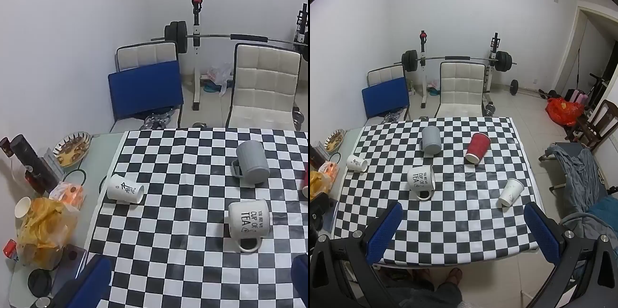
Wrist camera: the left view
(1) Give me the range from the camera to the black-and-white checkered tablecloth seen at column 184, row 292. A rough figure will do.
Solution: 43cm
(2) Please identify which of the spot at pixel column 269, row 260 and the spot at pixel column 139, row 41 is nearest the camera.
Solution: the spot at pixel column 269, row 260
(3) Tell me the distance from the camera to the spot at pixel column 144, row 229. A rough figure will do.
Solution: 56cm
